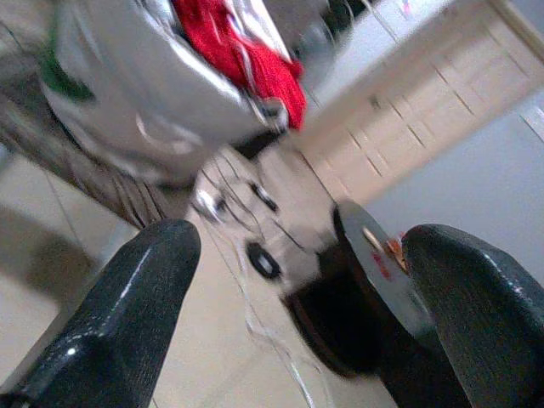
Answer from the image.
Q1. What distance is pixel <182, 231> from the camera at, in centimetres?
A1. The depth is 9.1 centimetres.

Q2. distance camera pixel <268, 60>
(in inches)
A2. It's 21.6 inches away.

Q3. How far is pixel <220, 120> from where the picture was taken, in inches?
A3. It's roughly 21.6 inches from the lens.

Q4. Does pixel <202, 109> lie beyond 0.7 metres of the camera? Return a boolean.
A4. False

